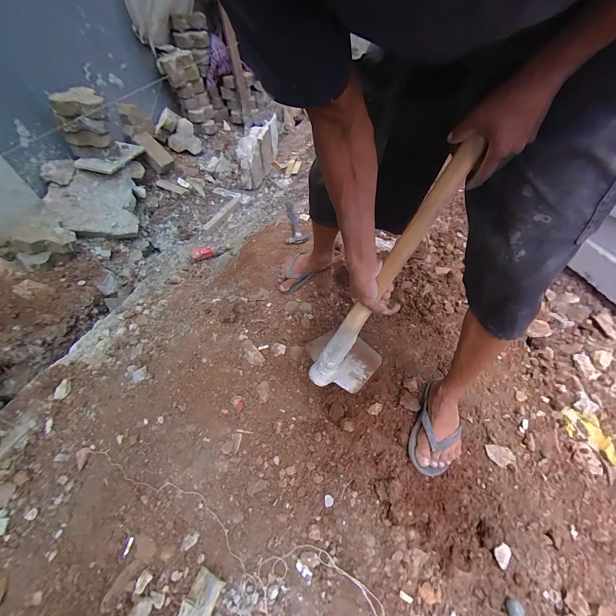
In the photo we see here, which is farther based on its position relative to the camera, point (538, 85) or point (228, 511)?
point (228, 511)

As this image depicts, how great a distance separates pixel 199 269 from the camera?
4.262ft

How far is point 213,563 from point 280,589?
15.1 cm

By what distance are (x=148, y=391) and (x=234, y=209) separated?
3.388ft

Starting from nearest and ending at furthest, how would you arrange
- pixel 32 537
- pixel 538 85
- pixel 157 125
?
pixel 538 85 < pixel 32 537 < pixel 157 125

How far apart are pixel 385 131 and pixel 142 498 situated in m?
0.957

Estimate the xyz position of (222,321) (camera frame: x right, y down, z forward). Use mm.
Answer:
(-286, 44, 938)

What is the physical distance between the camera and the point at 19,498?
824 mm

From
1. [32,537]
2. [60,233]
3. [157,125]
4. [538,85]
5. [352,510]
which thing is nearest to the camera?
[538,85]

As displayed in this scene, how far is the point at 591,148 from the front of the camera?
333mm

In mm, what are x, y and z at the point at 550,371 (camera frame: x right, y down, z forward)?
(689, 180, 801)

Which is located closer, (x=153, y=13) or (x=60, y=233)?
(x=60, y=233)

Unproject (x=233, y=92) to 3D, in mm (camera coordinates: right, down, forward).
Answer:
(-460, -1327, 1737)

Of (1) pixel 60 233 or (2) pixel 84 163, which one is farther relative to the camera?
(2) pixel 84 163

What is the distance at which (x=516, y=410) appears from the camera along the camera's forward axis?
2.396 feet

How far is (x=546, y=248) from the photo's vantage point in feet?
1.256

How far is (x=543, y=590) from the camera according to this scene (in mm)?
537

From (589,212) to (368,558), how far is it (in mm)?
690

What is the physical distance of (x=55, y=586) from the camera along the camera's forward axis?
72.2 centimetres

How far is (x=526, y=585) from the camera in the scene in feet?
1.764

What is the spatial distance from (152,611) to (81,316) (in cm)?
105.2

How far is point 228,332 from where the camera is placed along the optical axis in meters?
0.905

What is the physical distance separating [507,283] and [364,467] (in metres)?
0.481
